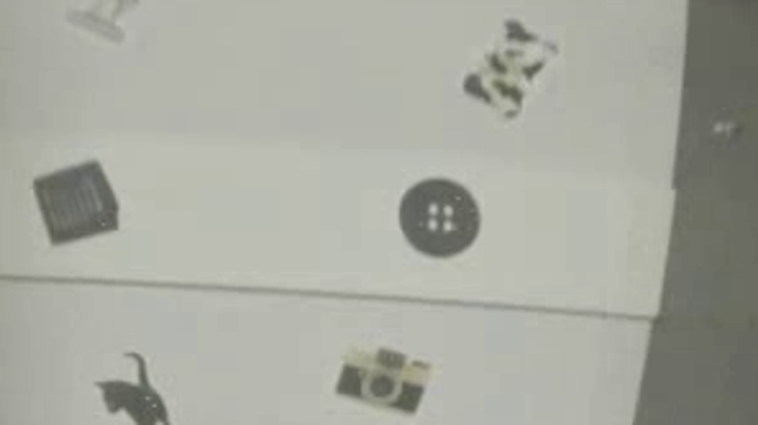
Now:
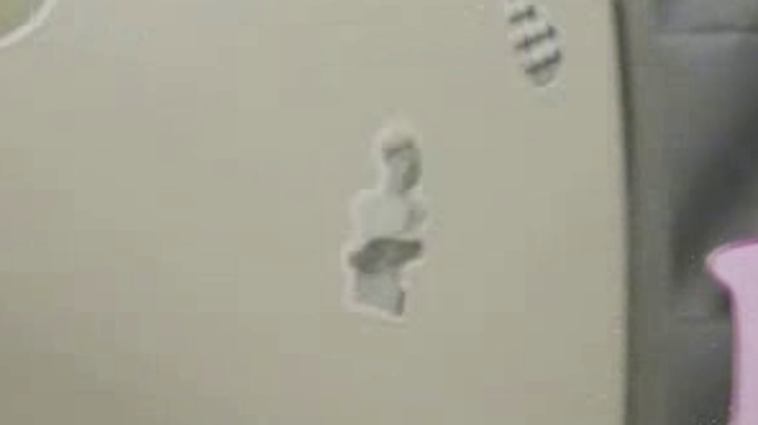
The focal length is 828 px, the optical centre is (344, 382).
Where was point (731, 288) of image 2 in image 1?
out of view
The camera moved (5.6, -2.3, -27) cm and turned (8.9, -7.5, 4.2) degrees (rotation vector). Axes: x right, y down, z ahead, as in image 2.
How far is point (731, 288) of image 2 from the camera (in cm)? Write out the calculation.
Same point in image 1: out of view, so can't triangulate
Depth by eye: about 83.8 cm
